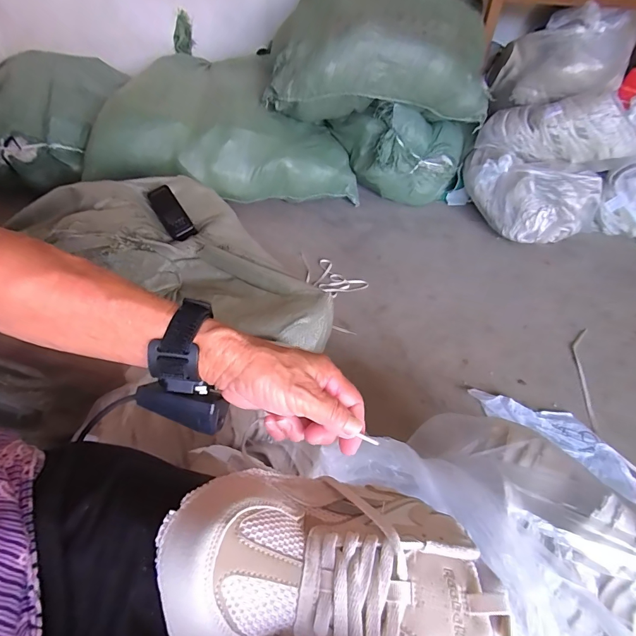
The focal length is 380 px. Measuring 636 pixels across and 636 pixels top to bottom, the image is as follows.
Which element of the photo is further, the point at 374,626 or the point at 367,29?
the point at 367,29

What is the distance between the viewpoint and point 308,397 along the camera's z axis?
0.871ft

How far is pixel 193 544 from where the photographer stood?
20.8 cm

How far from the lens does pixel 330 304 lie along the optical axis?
71.8cm

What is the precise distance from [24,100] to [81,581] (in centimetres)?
165.1

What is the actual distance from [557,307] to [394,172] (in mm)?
687

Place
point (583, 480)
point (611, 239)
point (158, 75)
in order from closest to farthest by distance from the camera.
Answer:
1. point (583, 480)
2. point (611, 239)
3. point (158, 75)

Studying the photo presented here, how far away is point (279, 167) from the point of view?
4.194 ft

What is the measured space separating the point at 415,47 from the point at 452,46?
122 millimetres

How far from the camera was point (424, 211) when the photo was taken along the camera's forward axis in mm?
1435

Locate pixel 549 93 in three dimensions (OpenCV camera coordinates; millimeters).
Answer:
(797, -774, 1293)

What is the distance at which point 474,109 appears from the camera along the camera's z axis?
1284 millimetres

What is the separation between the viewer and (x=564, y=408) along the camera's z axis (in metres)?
0.804

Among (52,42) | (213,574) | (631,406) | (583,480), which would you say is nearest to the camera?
(213,574)

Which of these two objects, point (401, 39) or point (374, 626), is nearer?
point (374, 626)

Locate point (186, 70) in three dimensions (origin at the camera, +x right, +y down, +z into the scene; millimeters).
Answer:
(-551, -1035, 1571)

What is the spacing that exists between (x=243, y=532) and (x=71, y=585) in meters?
0.102

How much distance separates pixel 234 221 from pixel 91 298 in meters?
0.670

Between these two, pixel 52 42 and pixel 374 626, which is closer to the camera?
pixel 374 626

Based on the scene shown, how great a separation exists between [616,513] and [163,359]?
1.708ft

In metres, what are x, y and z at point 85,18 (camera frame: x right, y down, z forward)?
(-1.166, -1.502, 1.886)

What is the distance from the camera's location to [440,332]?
0.946m

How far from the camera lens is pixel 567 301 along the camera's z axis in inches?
41.95
